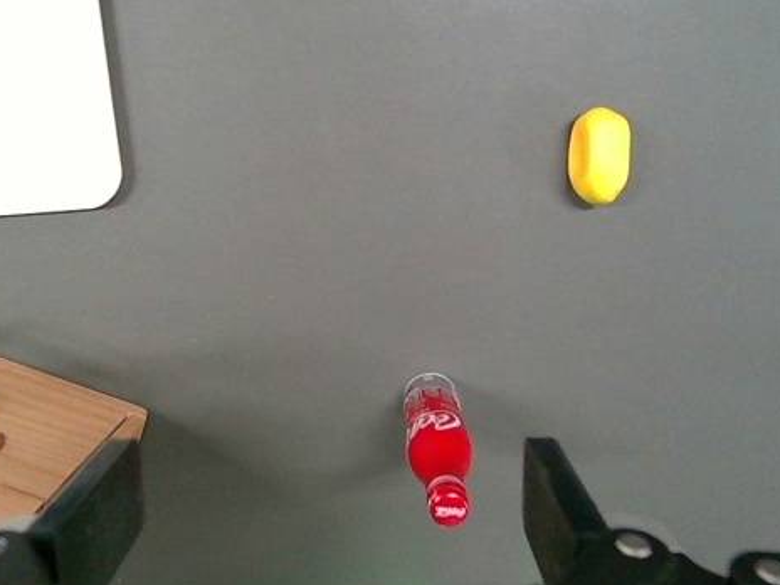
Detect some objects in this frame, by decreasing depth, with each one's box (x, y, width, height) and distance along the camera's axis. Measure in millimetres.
yellow lemon: [568, 106, 62, 99], 553 mm
red soda bottle: [403, 373, 69, 155], 486 mm

